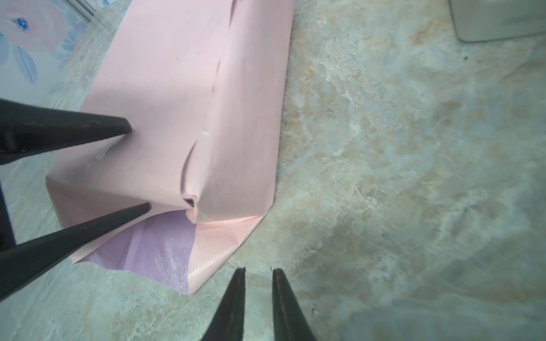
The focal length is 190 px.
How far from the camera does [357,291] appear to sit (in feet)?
0.352

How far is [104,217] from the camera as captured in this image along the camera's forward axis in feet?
0.304

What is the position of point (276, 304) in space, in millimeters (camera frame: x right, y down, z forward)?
(7, 50, 75)

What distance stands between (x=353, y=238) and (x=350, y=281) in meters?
0.022

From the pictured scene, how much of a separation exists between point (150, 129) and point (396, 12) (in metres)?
0.205

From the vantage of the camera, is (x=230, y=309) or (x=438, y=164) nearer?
(x=230, y=309)

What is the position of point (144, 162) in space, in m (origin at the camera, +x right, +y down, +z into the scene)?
(-0.058, -0.004, 0.097)

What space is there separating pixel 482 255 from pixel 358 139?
0.082 metres

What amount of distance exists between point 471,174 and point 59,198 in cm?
26.0

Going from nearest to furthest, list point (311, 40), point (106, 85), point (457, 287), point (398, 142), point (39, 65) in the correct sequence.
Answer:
point (457, 287) < point (398, 142) < point (106, 85) < point (311, 40) < point (39, 65)

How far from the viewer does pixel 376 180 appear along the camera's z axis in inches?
4.79

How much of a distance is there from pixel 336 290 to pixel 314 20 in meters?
0.220

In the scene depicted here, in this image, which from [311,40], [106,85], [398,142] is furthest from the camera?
[311,40]

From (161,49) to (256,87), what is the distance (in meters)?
0.074

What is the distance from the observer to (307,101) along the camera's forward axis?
162 millimetres

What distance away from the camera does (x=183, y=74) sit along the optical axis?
0.112m

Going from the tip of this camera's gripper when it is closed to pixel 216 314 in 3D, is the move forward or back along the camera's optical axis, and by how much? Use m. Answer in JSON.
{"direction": "back", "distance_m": 0.028}

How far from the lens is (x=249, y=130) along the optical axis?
4.32 inches

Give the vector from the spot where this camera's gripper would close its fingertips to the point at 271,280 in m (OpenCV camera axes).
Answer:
(0.009, 0.018, 0.032)

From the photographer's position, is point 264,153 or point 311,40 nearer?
point 264,153

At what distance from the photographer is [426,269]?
9.9 centimetres

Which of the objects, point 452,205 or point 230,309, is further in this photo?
point 452,205

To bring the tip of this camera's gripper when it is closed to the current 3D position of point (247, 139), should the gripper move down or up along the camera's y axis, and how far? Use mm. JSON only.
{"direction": "up", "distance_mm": 67}

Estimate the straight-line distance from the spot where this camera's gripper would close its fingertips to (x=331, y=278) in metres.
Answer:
0.050

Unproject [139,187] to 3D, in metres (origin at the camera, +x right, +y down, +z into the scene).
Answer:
(-0.059, 0.008, 0.096)

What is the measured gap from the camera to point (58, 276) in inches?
8.66

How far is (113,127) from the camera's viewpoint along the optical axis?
10.3 centimetres
